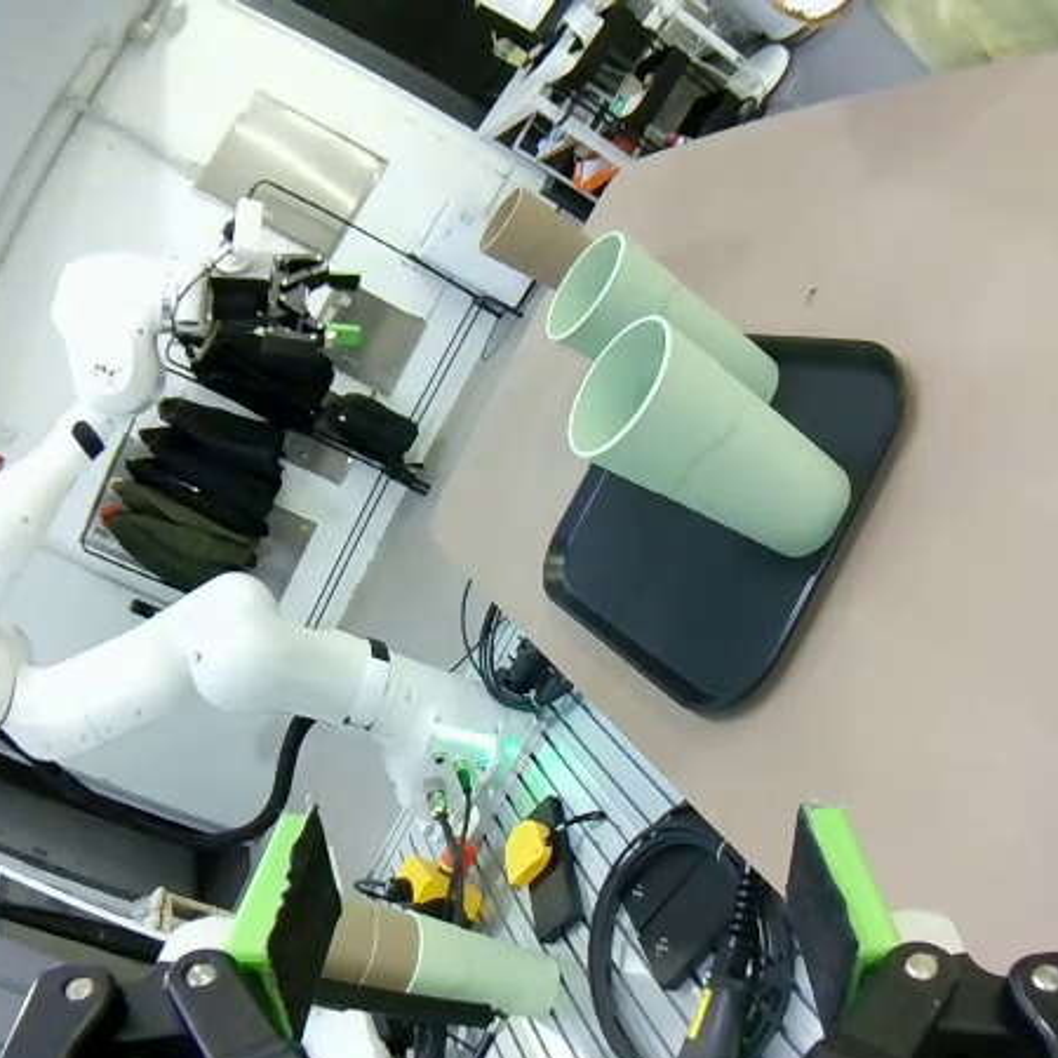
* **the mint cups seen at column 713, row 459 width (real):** 3.0 inches
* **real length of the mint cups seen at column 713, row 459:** 6.8 inches
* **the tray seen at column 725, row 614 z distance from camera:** 21.9 inches
